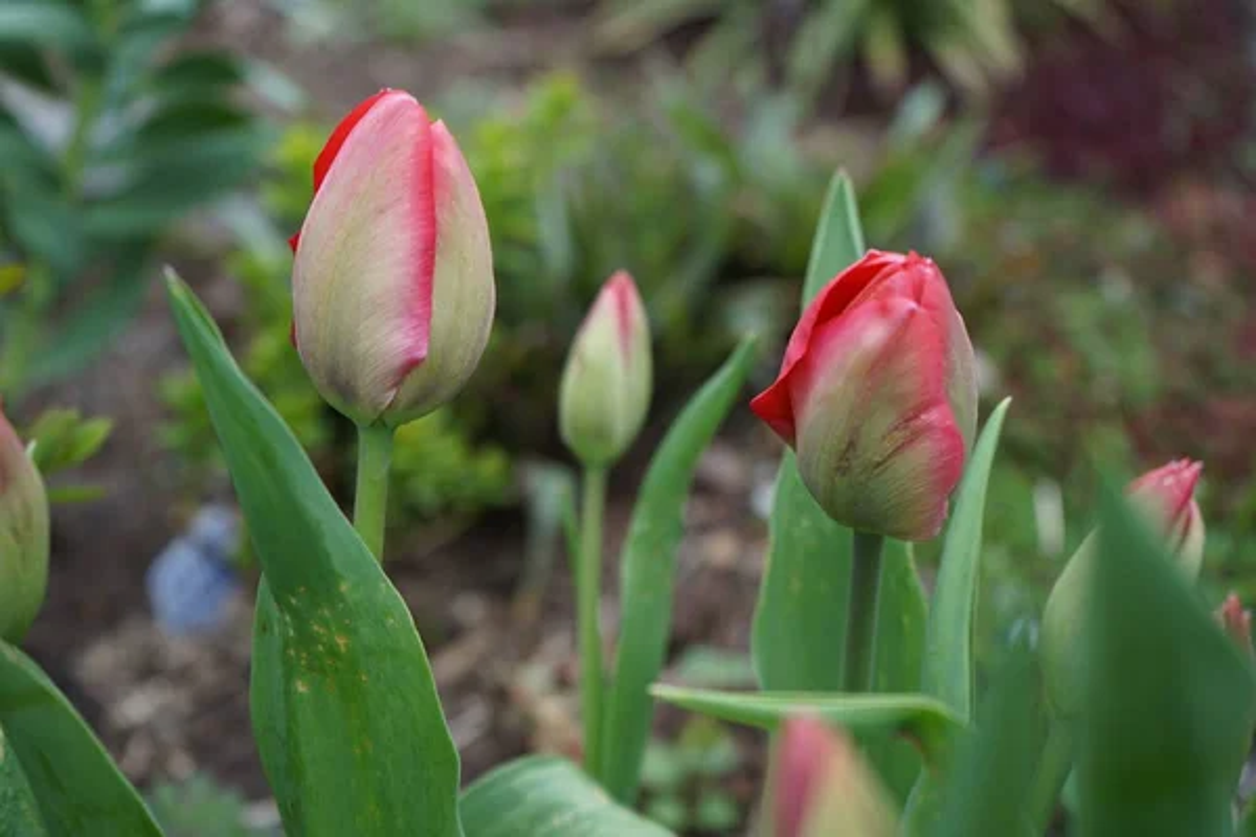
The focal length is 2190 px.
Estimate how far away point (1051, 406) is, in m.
1.07
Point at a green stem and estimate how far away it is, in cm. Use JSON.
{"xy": [591, 614], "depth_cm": 52.0}
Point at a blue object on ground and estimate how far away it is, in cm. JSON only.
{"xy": [195, 574], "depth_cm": 83.9}
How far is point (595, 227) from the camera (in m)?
1.06
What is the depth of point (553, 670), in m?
0.86
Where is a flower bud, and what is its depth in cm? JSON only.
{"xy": [390, 266], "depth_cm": 38.3}
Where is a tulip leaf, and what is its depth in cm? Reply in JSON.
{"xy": [802, 524], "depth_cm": 45.6}
